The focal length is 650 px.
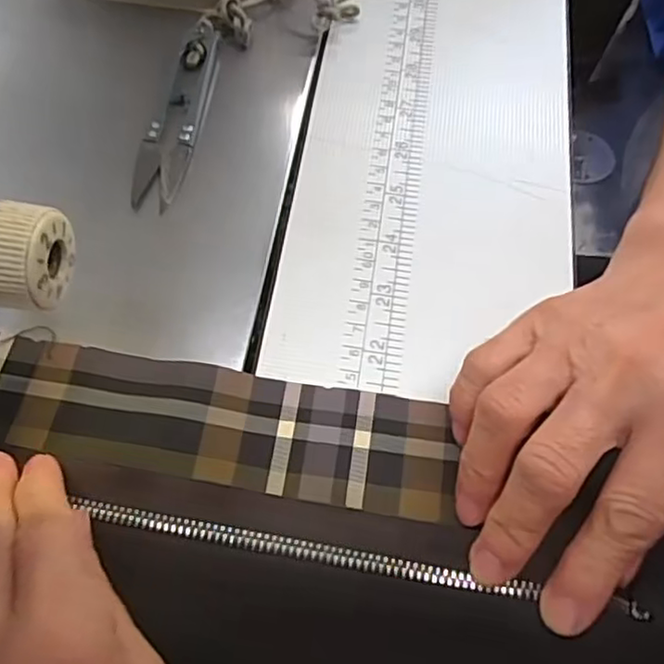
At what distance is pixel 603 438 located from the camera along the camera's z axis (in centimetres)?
19.0

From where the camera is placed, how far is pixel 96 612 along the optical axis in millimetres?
156

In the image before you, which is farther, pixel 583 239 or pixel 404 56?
pixel 583 239

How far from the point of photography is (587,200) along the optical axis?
0.612 m

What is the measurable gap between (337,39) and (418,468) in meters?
0.219

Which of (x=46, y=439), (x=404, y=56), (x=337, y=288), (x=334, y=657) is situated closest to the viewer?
(x=334, y=657)

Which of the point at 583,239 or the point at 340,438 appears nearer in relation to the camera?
the point at 340,438

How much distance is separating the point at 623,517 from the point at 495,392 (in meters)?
0.049

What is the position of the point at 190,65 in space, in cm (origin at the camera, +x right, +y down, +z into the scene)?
(-6.9, -12.9, 30.5)

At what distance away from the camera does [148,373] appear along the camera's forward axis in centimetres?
23.8

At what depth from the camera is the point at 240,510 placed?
0.217 m

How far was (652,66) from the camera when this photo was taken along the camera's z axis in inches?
26.46

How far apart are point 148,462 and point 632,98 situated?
0.619 metres

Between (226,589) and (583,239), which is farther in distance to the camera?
(583,239)

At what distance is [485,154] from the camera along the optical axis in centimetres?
29.9

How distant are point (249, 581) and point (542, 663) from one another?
0.093 m

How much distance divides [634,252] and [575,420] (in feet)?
0.280

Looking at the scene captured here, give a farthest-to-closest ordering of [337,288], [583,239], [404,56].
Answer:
[583,239] → [404,56] → [337,288]

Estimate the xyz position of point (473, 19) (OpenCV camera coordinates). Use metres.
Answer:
(0.073, -0.163, 0.340)

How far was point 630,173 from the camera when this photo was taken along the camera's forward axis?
620 millimetres

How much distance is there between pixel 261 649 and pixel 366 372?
0.100 m

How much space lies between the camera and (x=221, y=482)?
0.221 metres

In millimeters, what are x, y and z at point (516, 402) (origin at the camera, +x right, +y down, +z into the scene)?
(55, 21, 201)
